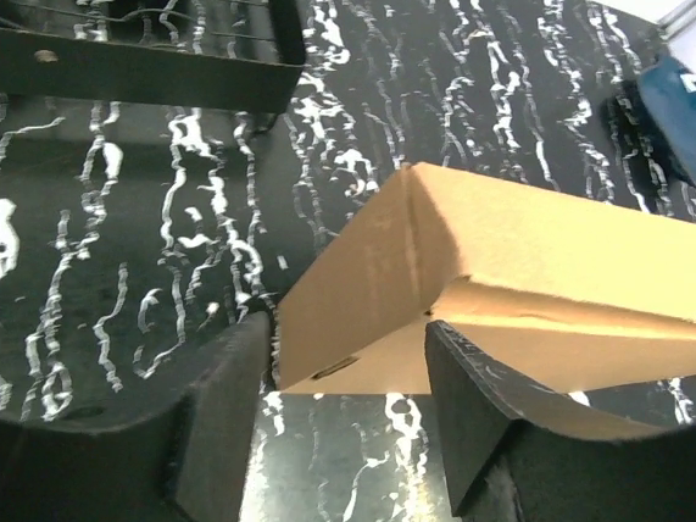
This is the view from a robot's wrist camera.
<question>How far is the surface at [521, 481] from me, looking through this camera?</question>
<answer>The surface at [521, 481] sits about 7.3 cm away.</answer>
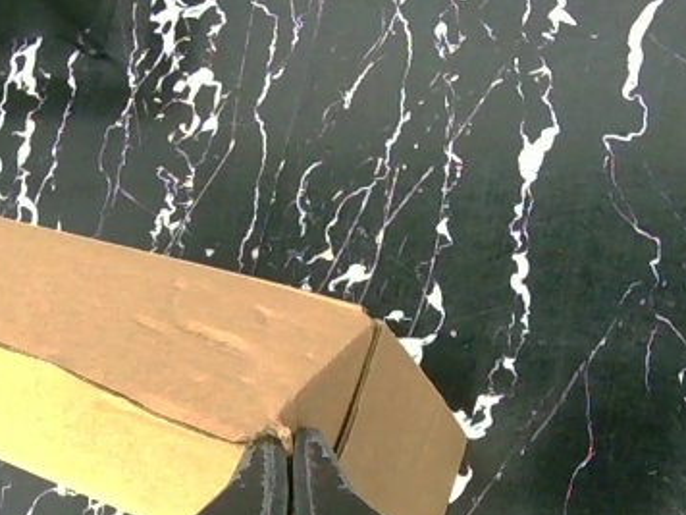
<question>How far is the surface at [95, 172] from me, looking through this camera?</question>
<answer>The surface at [95, 172] sits about 43.8 cm away.</answer>
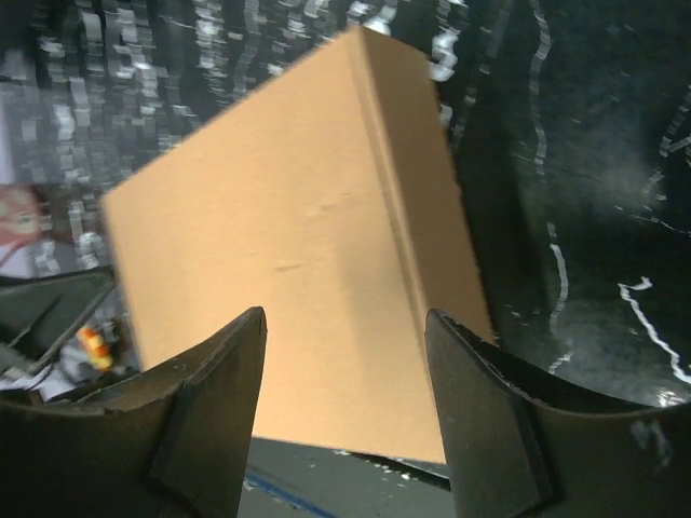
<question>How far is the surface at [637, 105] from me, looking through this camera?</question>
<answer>The surface at [637, 105] sits about 16.4 cm away.</answer>
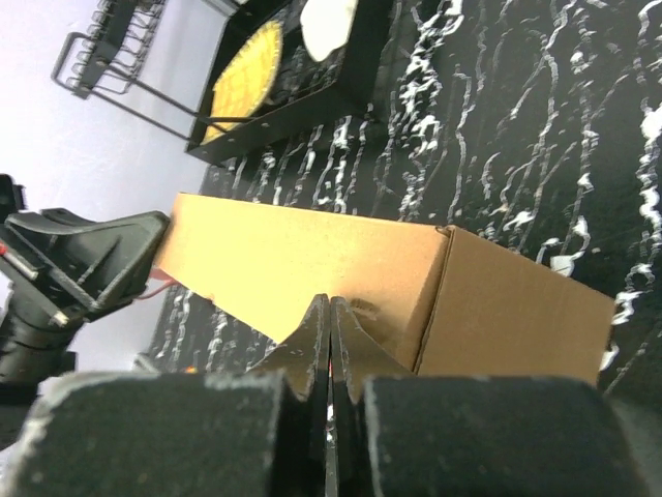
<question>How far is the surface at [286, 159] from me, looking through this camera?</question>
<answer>The surface at [286, 159] sits about 58.1 cm away.</answer>
